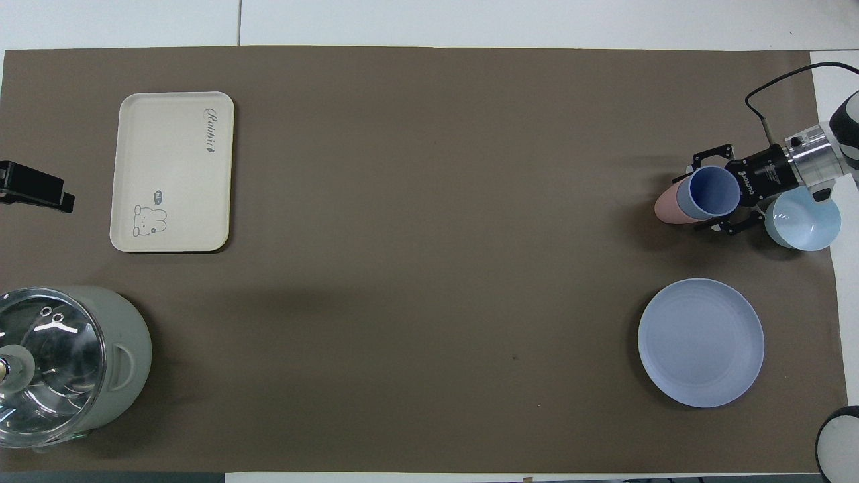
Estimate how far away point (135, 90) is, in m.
0.888
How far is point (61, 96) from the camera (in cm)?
88.9
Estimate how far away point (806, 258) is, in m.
0.848
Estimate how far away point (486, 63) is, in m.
0.894
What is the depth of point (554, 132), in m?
0.885
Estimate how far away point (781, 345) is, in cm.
83.9
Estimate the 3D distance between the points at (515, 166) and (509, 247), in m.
0.157
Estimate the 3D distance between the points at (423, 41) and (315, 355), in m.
0.636
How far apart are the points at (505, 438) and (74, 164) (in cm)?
95.8
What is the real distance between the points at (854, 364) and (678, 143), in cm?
50.7
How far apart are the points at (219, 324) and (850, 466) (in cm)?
87.7
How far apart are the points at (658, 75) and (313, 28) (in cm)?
68.1
